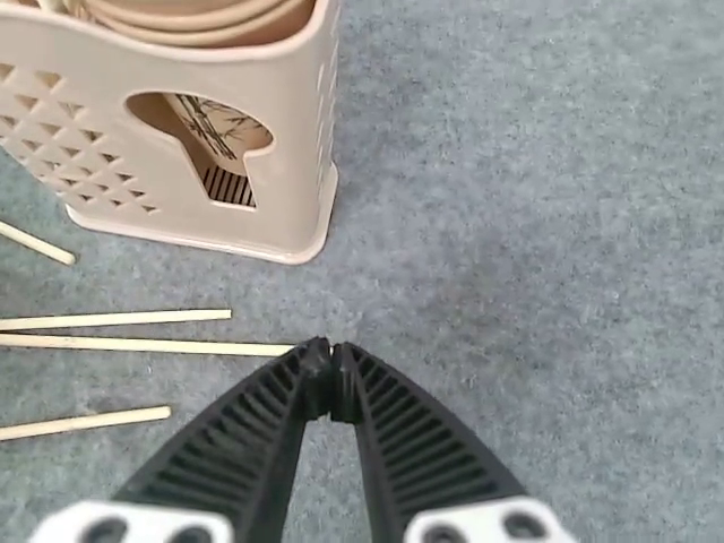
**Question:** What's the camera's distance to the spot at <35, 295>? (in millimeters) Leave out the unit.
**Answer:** 266

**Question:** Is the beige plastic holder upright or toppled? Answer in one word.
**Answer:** Upright

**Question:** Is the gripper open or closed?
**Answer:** Closed, or very nearly so

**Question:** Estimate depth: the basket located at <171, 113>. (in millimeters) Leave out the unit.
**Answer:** 184

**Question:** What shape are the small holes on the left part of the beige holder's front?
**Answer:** The small holes are roughly triangular.

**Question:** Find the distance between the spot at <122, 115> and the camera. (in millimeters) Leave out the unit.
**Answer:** 173

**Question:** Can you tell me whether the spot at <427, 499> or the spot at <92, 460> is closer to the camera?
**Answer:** spot at <427, 499>

